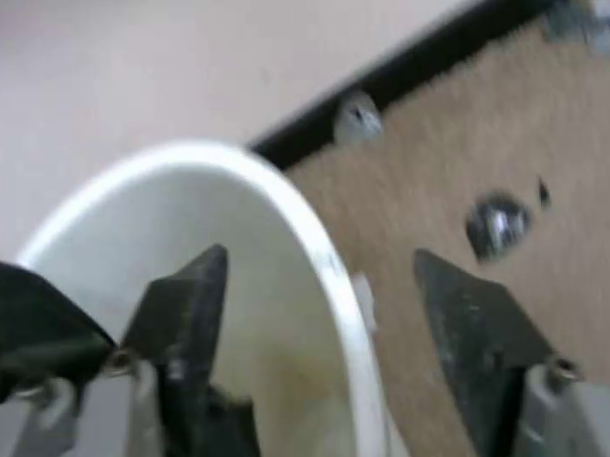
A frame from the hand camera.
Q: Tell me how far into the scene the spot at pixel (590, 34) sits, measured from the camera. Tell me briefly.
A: Somewhere near 18.2 in.
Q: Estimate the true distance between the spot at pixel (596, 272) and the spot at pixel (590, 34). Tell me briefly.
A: About 8.2 in.
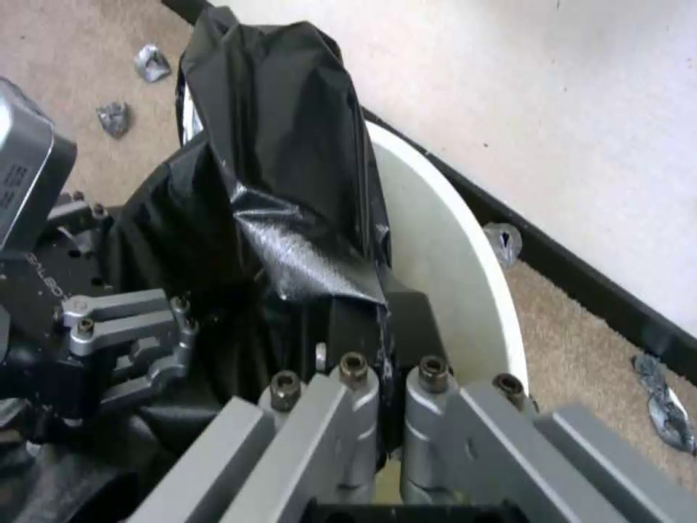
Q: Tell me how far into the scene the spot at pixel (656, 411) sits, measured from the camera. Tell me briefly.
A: Somewhere near 18.9 in.
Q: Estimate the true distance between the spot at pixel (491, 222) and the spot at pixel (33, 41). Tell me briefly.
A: About 33.1 in.
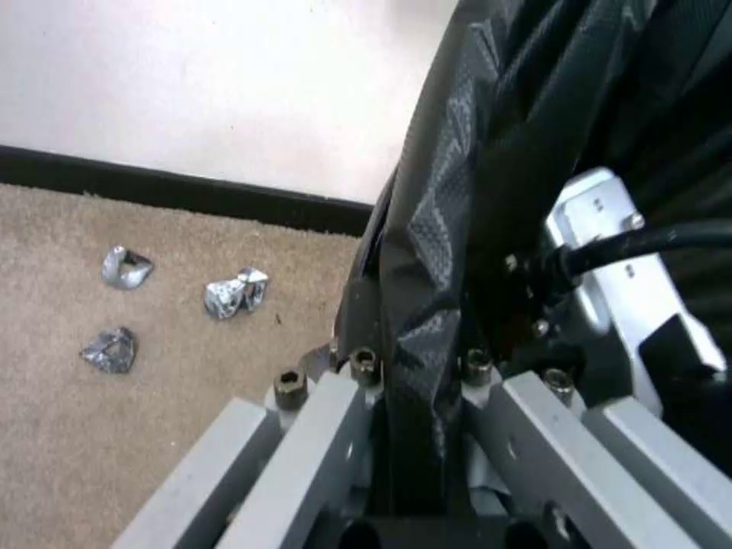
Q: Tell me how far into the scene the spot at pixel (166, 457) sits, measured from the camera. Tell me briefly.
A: Somewhere near 17.7 in.
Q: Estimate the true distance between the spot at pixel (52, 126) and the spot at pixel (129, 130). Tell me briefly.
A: About 4.3 in.
